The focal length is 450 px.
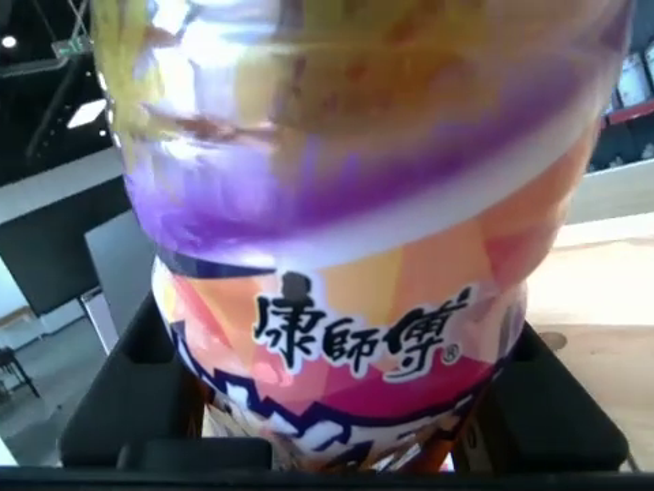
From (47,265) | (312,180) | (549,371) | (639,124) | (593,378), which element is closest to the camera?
(312,180)

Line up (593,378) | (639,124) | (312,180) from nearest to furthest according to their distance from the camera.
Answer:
(312,180), (593,378), (639,124)

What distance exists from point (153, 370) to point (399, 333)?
0.149ft

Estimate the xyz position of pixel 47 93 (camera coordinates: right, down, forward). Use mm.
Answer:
(-2902, -1573, 4404)

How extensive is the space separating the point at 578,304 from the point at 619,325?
0.044 m

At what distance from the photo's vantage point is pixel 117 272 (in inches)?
36.02

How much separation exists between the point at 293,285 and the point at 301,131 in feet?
0.066

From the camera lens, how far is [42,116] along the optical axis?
466.6 centimetres

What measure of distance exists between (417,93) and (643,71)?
1.893 meters

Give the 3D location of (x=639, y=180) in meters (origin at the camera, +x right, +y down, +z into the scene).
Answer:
(0.299, -0.063, 0.472)

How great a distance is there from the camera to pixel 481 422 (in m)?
0.084

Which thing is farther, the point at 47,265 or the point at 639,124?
the point at 47,265

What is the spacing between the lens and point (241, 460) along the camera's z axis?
0.210 feet

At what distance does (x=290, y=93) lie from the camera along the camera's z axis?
5.0 centimetres

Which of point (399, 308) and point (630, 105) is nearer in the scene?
point (399, 308)

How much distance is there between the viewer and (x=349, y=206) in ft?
0.180

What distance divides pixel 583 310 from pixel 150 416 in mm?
601

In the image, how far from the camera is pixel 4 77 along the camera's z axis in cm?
389.1

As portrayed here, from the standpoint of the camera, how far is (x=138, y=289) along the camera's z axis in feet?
2.921

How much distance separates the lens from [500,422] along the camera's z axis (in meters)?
0.078

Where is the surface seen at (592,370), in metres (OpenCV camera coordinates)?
(0.282, 0.135, 0.520)

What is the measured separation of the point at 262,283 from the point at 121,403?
0.036 meters
